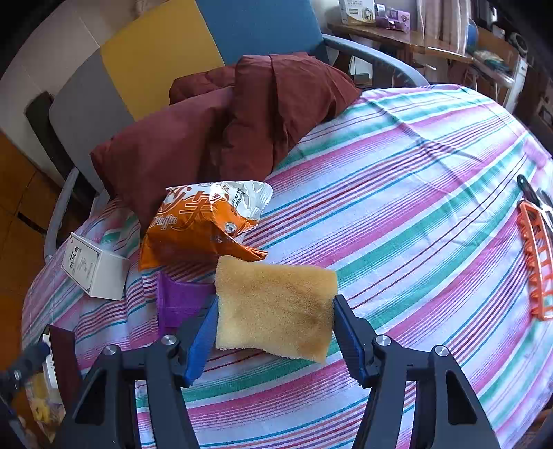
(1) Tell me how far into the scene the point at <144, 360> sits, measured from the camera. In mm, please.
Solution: 61mm
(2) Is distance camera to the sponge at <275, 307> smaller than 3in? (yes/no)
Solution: No
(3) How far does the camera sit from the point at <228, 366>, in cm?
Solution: 15.0cm
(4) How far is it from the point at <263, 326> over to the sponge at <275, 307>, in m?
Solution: 0.013m
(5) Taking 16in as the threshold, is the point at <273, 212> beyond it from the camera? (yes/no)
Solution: No
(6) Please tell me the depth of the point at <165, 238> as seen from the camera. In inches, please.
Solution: 5.5in
